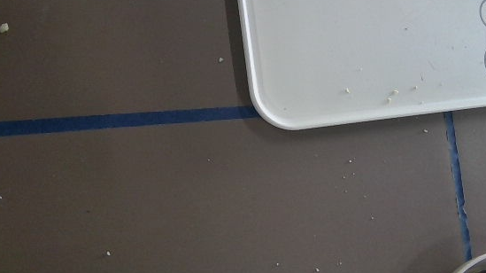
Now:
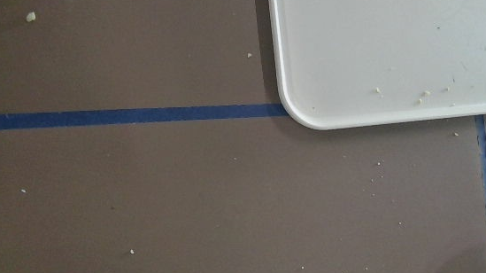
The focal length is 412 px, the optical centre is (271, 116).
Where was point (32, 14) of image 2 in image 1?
[5, 25]
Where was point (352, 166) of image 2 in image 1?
[324, 164]
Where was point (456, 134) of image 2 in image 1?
[425, 130]
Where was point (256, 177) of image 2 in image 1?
[230, 178]
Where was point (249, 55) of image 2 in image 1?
[220, 59]
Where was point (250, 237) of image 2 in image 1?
[225, 236]
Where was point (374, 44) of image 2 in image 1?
[343, 46]
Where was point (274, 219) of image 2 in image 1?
[249, 218]
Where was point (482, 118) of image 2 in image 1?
[450, 114]
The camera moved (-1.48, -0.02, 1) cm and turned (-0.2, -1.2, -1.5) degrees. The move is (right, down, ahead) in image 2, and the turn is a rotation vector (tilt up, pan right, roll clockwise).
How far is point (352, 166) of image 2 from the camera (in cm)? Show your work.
Match in image 1: (324, 164)
Lens distortion: small
Without the rotation = (324, 164) rotated by (0.2, 1.2, 1.5) degrees = (332, 164)
Shift in x = 332 − 352 = -20 px
Pixels from centre = 332 − 271 = 61 px
Depth = (focal length × move right − pixels from centre × move ahead) ÷ shift = (412 × (-1.48) − 61 × 1) ÷ (-20) = (-609.76 − 61) ÷ (-20) = -670.76 ÷ (-20) = 33.5 cm
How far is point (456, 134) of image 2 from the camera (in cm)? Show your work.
Match in image 1: (425, 130)
Lens distortion: small
Without the rotation = (425, 130) rotated by (0.2, 1.2, 1.5) degrees = (434, 133)
Shift in x = 434 − 456 = -22 px
Pixels from centre = 434 − 271 = 163 px
Depth = (focal length × move right − pixels from centre × move ahead) ÷ shift = (412 × (-1.48) − 163 × 1) ÷ (-22) = (-609.76 − 163) ÷ (-22) = -772.76 ÷ (-22) = 35.1 cm
